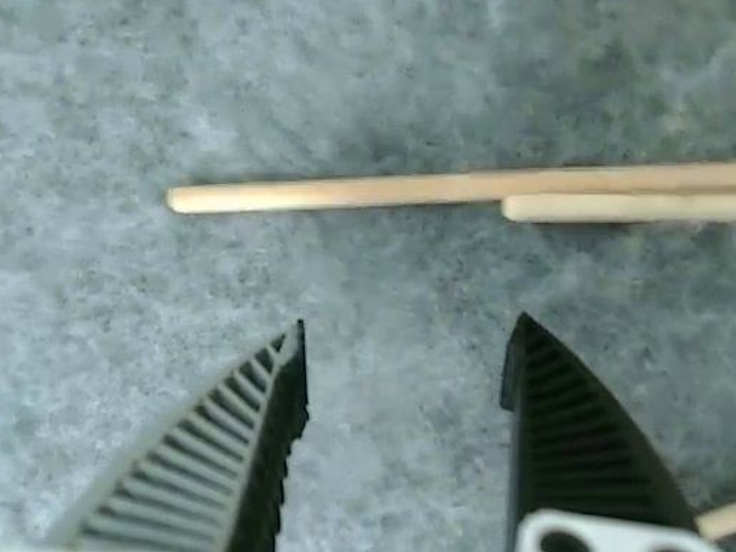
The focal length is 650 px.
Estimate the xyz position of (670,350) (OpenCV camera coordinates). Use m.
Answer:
(0.069, 0.017, 0.147)

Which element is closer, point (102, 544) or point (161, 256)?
point (102, 544)

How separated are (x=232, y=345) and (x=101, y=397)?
0.117ft

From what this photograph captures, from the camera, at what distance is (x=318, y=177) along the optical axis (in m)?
0.145

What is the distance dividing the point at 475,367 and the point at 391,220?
0.039 m

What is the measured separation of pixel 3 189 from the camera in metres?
0.152

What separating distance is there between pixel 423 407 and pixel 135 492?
79 millimetres

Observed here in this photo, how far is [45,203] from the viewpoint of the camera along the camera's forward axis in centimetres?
15.1

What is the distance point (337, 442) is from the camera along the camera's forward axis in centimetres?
15.7

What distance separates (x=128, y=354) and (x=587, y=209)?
11.1 cm

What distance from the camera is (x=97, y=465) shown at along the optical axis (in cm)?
16.5

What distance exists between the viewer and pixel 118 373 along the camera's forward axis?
0.523 ft

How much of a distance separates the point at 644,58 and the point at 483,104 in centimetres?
3.4

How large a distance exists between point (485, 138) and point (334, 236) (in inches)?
1.57

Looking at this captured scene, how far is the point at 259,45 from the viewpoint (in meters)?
0.140

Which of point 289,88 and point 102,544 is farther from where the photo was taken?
point 289,88

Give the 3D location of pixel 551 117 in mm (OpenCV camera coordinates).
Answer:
(39, -34, 139)

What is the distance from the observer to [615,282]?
0.145 meters

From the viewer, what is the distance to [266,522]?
0.323 feet

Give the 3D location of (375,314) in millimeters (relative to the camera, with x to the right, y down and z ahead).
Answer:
(2, 9, 150)
